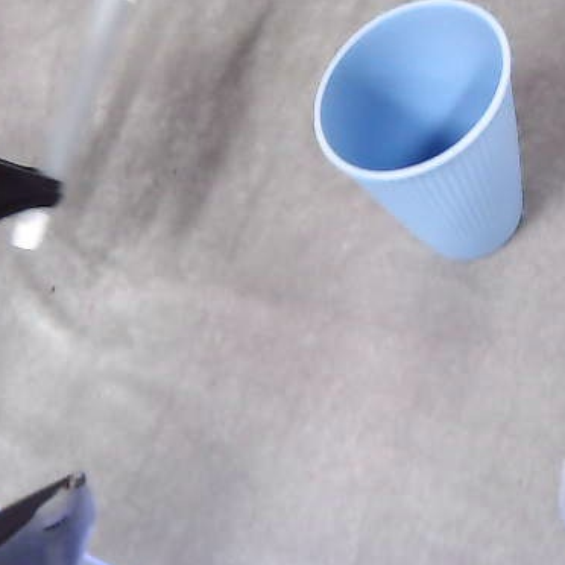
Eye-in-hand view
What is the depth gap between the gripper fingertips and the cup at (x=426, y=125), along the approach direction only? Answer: Around 258 mm to go.
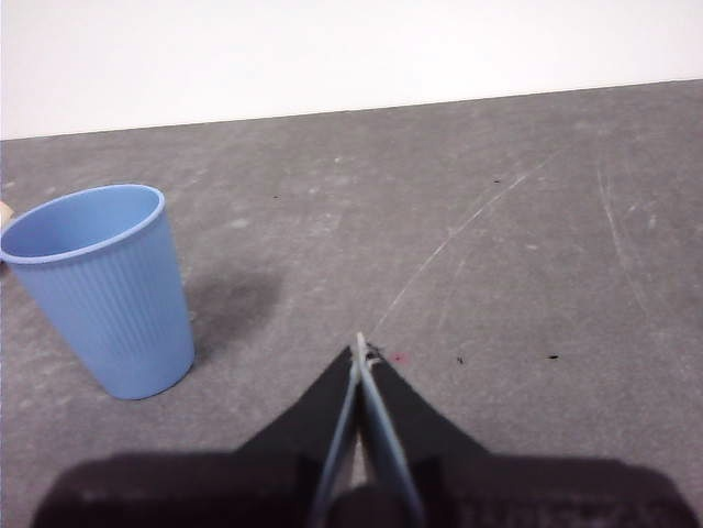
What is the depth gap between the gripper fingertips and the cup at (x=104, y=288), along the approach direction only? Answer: Around 108 mm to go.
